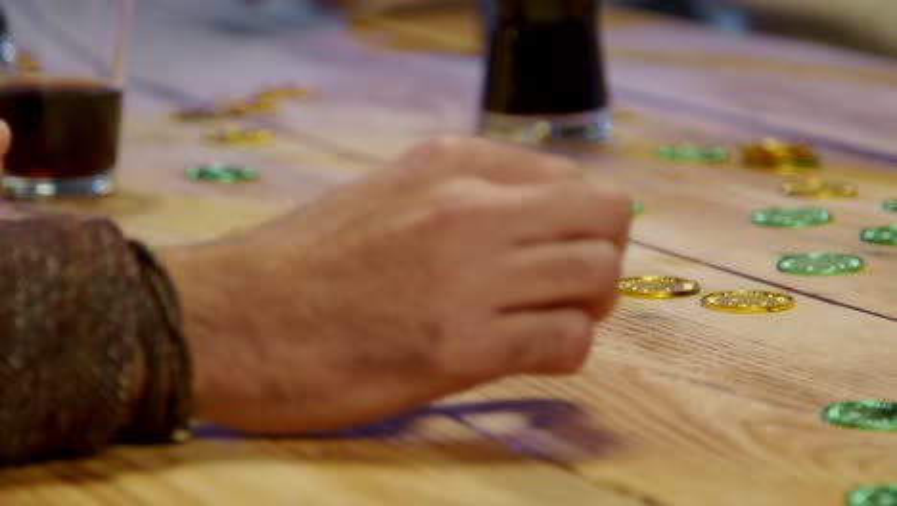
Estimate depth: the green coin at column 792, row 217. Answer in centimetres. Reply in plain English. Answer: It's about 109.3cm away.
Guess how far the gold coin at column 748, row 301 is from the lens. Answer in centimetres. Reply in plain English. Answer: Close to 96.6cm.
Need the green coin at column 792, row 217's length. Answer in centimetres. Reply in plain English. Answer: It's about 3.4cm long.
